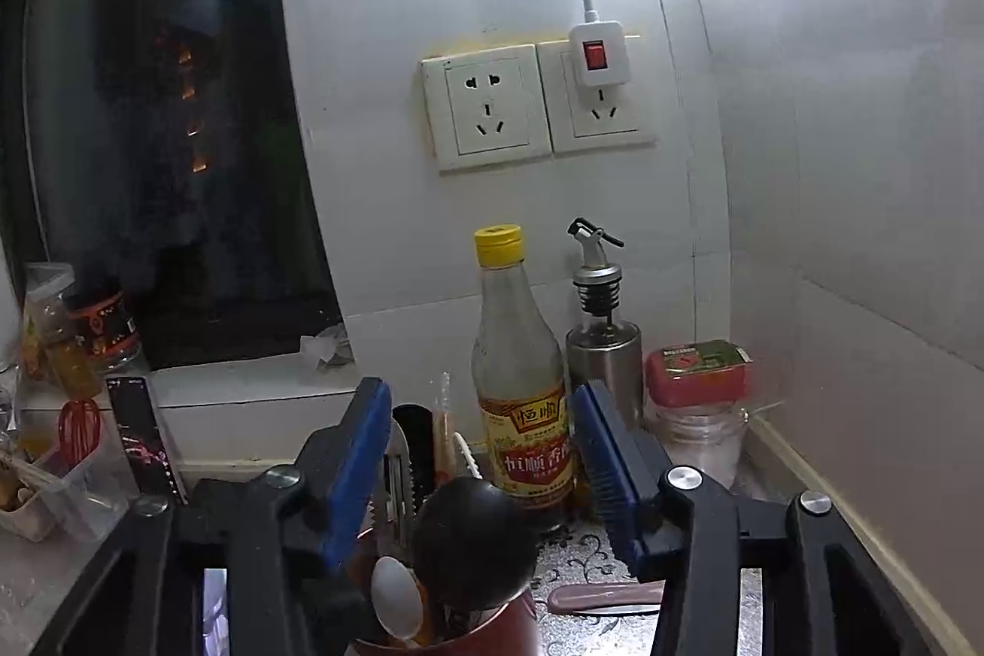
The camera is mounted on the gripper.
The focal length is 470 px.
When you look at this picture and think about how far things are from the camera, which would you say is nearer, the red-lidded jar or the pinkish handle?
pinkish handle

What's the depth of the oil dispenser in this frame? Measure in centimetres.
31.8

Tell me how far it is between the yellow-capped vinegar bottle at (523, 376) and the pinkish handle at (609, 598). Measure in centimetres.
17.8

